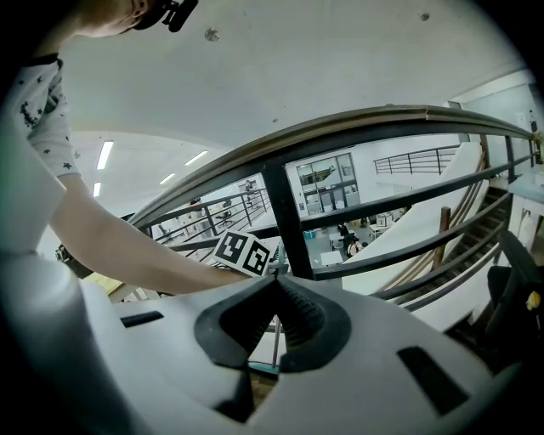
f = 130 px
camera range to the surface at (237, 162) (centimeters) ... 30.8
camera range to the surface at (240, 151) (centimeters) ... 30.0
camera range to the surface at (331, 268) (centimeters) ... 36.7
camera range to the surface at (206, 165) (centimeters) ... 33.4
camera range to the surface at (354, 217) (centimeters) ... 30.2
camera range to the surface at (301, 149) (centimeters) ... 27.4
